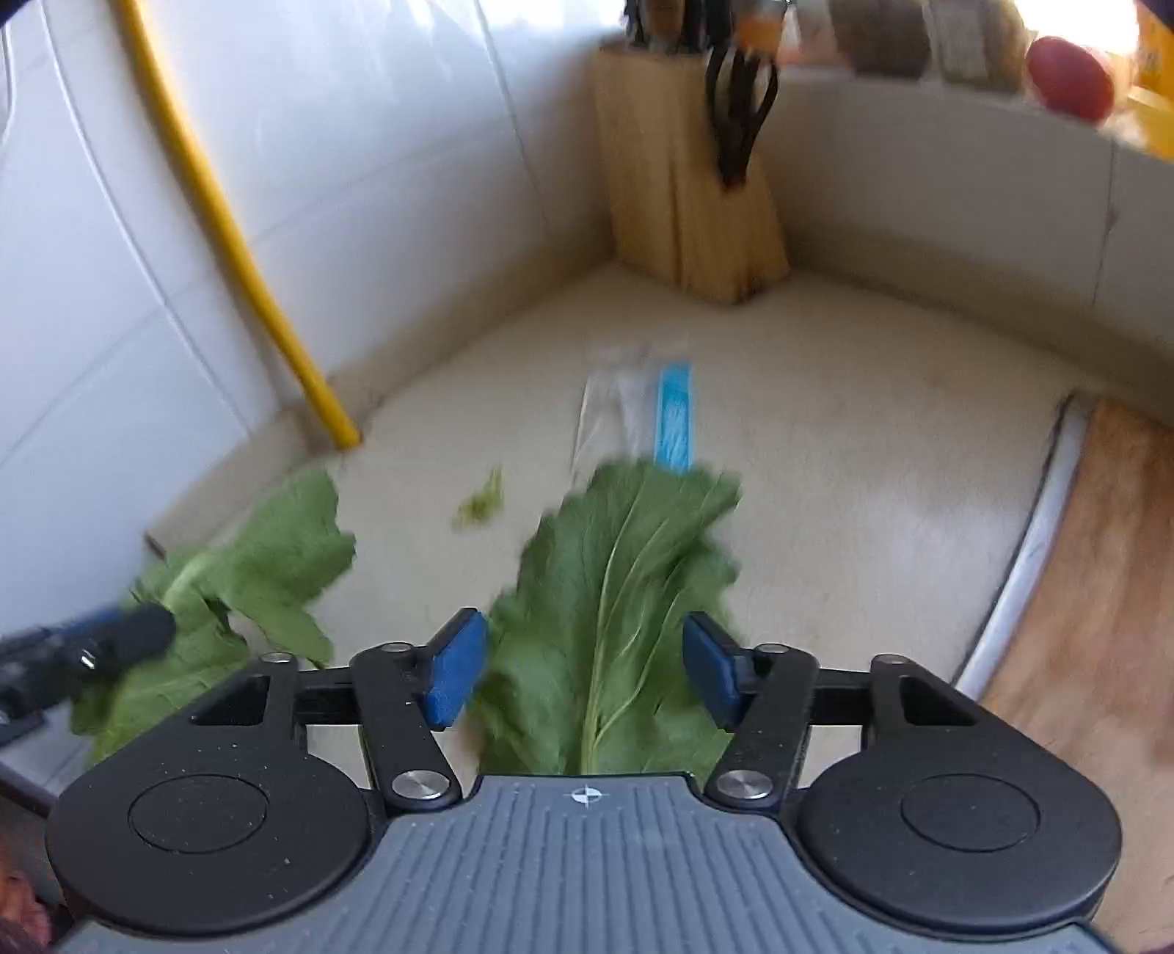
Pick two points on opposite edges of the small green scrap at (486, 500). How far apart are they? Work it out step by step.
Actual size ~ 3.6 cm
Opposite edges: (462, 528), (503, 482)
Apparent size = sqrt((503 - 462)**2 + (528 - 482)**2) = 62 px
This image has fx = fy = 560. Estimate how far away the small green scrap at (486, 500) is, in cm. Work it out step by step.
Depth = focal length * actual size / apparent size = 560 * 3.6 / 62 = 32.5 cm
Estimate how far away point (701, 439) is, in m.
0.31
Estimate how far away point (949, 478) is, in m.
0.24
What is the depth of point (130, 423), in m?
0.31
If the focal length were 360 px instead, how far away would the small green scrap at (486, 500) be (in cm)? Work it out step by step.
Depth = focal length * actual size / apparent size = 360 * 3.6 / 62 = 20.9 cm
